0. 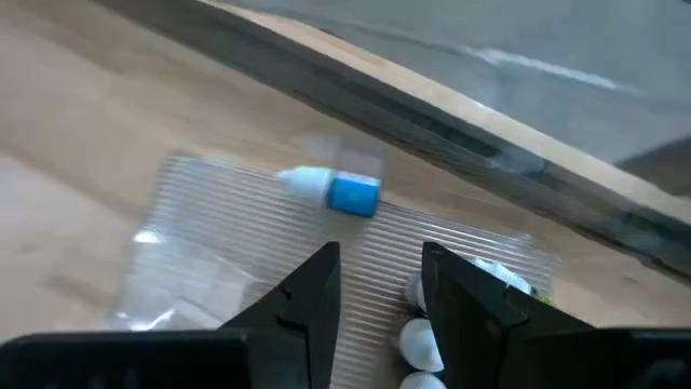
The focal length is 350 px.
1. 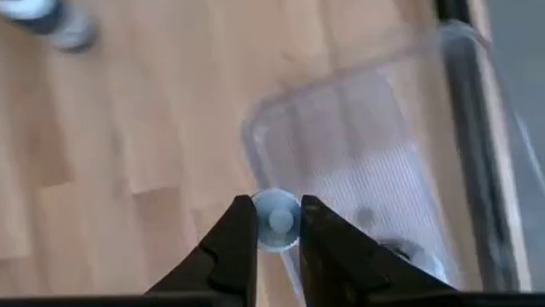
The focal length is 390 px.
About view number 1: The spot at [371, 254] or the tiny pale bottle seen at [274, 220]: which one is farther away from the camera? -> The tiny pale bottle seen at [274, 220]
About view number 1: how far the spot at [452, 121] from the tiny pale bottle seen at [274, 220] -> 28.3 cm
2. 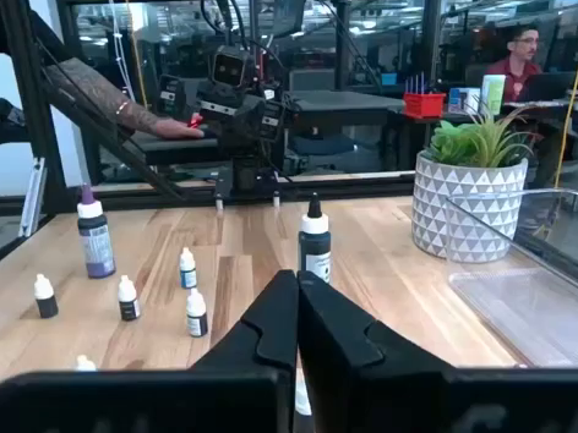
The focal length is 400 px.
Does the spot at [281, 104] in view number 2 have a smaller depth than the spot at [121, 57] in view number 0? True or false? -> False
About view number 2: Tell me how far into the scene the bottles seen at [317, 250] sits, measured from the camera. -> 42.0 cm
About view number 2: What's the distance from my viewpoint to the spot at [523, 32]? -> 296.9 cm
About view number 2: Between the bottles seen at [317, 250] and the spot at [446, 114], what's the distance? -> 204.1 cm
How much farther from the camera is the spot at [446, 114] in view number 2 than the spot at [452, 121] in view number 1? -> 185.8 cm
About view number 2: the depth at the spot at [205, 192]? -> 76.0 cm
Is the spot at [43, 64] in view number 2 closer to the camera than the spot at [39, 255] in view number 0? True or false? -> False
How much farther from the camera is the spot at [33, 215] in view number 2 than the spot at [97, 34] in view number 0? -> 45.0 cm
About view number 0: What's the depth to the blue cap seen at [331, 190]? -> 15.6 cm
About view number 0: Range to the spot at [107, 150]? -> 17.9 cm
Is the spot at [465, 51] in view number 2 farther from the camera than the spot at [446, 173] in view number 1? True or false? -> True
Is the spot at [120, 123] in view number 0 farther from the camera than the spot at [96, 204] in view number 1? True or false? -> False
